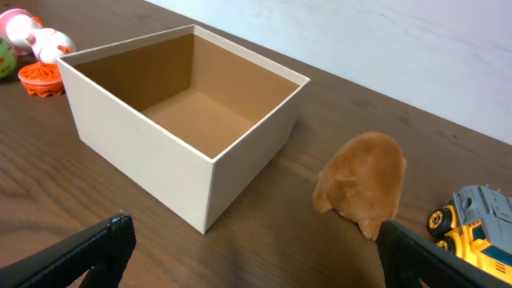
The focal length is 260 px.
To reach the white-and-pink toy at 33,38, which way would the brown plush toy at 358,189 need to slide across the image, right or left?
left
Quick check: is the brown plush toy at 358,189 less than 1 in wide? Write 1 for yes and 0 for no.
0
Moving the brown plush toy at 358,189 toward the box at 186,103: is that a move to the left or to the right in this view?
left
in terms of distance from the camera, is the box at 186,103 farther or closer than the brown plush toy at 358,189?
farther
